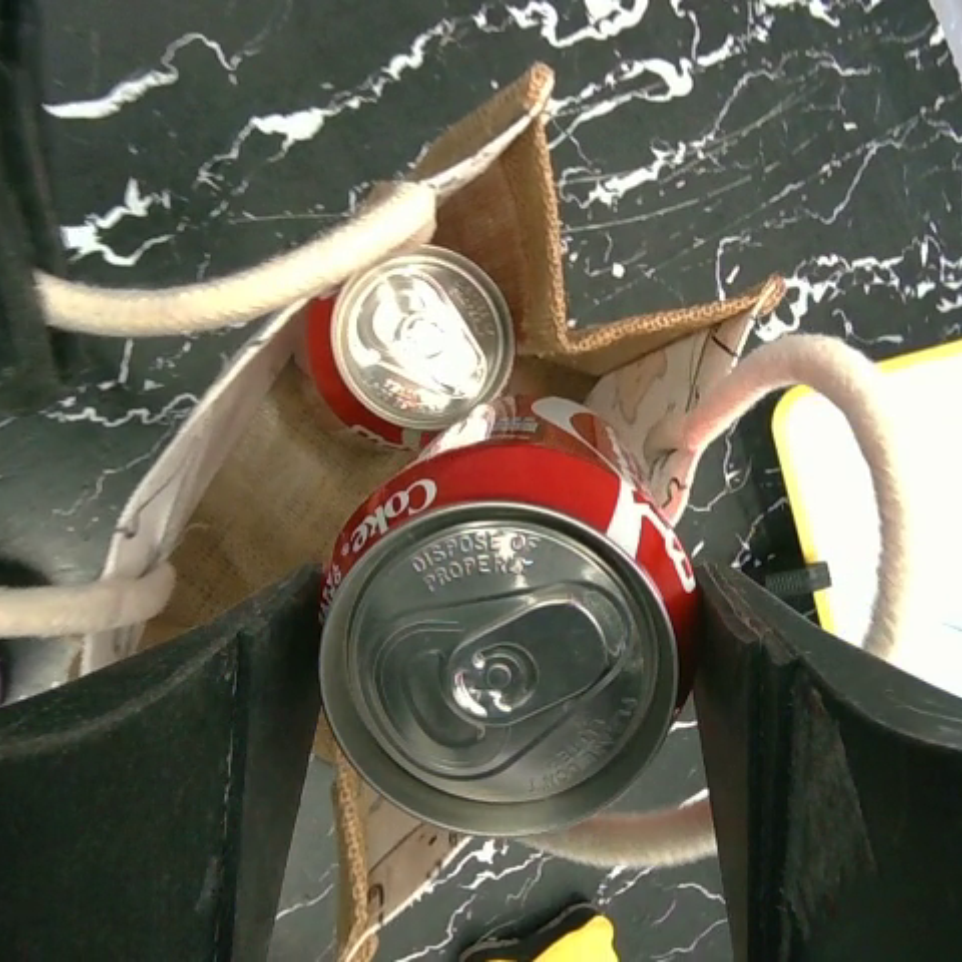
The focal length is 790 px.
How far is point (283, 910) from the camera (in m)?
0.335
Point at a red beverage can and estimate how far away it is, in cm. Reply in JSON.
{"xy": [510, 602], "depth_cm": 11.5}
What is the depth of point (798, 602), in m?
0.421
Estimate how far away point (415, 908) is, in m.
0.354
